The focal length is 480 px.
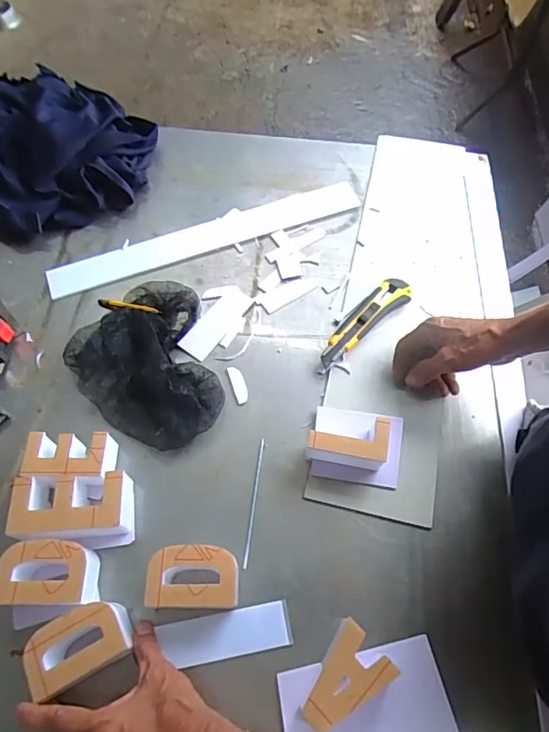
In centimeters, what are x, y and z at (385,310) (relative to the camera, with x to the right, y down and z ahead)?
(14.3, -7.1, 62.0)

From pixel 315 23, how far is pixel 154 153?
2.08m

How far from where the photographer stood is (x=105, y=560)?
0.50 m

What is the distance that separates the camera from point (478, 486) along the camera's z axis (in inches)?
21.12

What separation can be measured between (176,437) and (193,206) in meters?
0.38

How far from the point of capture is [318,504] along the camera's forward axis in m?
0.52

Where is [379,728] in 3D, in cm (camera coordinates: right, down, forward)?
(9.3, 32.1, 42.9)

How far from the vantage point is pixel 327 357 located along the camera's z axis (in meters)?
0.59

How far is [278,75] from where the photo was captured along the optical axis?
2.13 m

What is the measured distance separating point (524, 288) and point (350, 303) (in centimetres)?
115.1

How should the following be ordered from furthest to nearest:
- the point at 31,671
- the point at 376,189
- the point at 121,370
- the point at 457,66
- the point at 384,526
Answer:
the point at 457,66 > the point at 376,189 > the point at 121,370 > the point at 384,526 > the point at 31,671

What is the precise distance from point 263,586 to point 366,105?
6.956 ft

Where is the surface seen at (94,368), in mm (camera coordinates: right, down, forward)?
(-212, 3, 569)

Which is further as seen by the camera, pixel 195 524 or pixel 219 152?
pixel 219 152

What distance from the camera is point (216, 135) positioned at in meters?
0.78

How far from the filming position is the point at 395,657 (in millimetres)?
459

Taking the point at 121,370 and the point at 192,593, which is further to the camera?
the point at 121,370

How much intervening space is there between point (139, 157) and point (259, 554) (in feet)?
1.94

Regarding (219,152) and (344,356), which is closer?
(344,356)

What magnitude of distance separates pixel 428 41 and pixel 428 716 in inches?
111.11

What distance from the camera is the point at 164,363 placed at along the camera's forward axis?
56.1cm

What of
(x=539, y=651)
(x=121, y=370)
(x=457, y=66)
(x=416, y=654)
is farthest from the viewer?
(x=457, y=66)

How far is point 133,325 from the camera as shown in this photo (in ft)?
1.96
